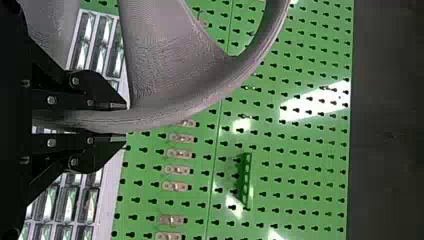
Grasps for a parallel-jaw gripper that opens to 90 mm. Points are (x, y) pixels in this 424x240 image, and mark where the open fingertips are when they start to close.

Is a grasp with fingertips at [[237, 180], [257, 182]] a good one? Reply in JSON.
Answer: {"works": true}

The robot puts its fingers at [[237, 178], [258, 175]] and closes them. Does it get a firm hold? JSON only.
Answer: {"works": true}

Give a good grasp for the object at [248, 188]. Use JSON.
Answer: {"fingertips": [[237, 177], [258, 179]]}

